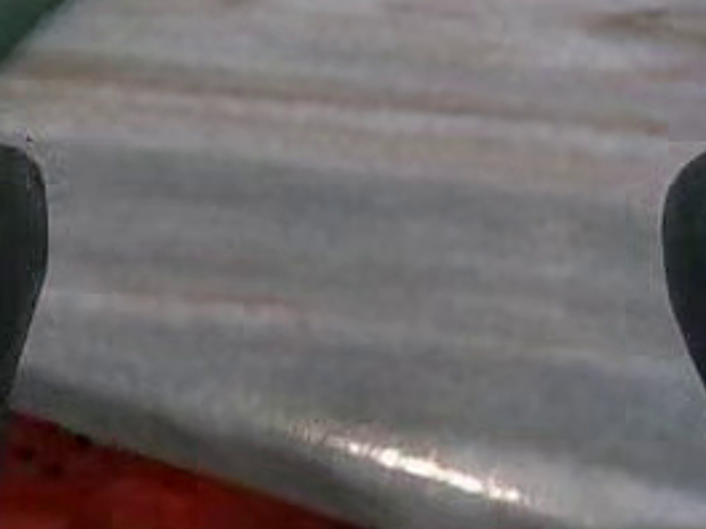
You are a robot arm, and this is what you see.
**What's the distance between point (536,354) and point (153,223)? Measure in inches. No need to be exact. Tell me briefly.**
Straight line: 3 in.

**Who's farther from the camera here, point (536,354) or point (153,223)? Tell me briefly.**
Point (153,223) is the farther one.

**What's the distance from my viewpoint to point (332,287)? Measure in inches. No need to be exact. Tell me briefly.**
Point (332,287) sits about 7 in away.

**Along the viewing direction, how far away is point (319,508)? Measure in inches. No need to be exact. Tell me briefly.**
It's 6 in away.

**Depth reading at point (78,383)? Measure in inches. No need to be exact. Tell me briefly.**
I'd estimate 7 in.

